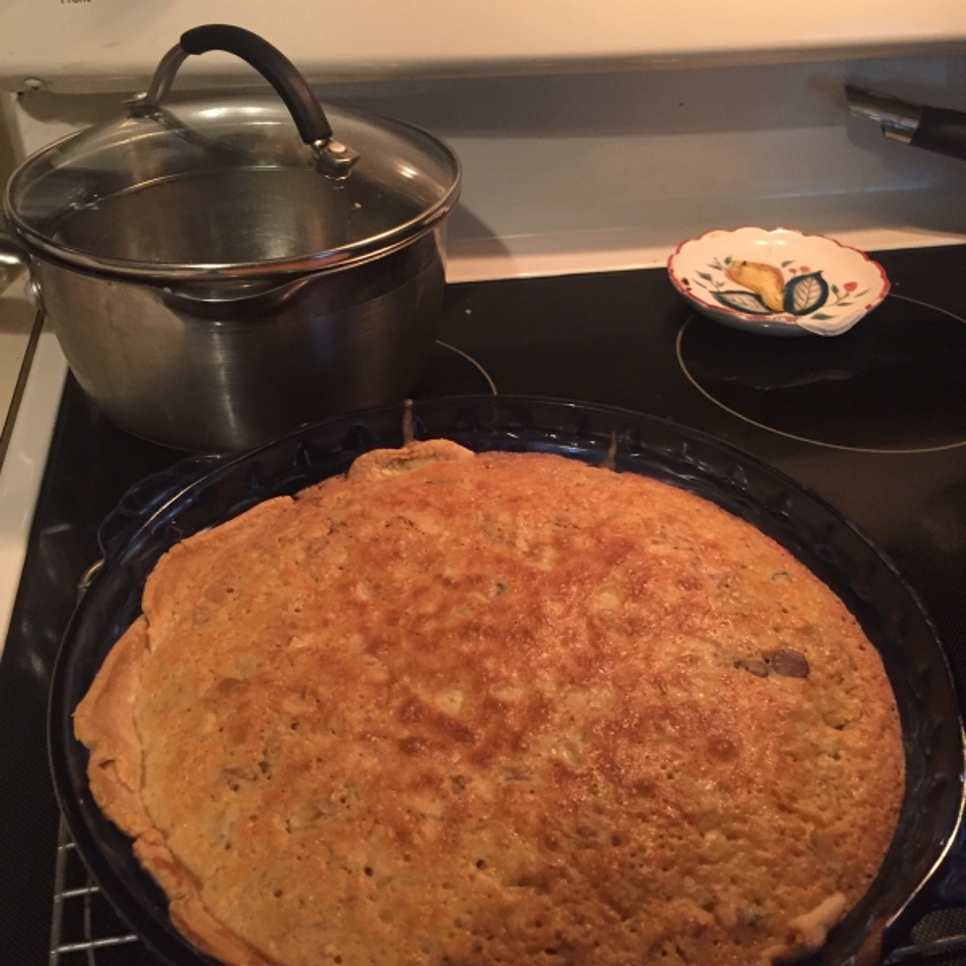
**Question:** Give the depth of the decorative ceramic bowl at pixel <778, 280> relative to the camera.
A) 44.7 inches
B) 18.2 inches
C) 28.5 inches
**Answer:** C

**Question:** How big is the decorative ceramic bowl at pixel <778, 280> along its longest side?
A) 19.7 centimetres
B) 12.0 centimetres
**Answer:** B

